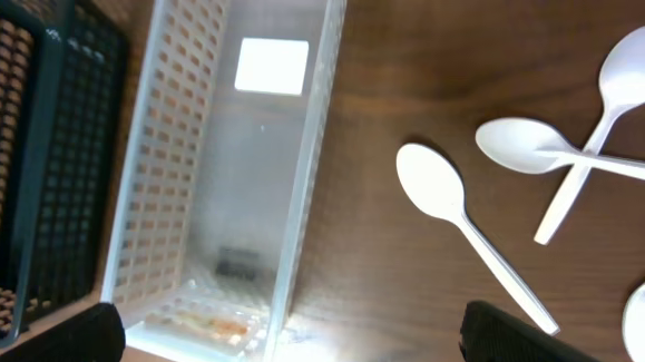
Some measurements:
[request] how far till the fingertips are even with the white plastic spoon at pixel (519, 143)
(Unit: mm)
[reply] 186mm
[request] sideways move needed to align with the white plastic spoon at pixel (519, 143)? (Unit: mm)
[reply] Right 171mm
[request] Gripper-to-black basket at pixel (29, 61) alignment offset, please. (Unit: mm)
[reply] Left 252mm, then up 48mm
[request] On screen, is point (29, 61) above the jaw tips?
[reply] Yes
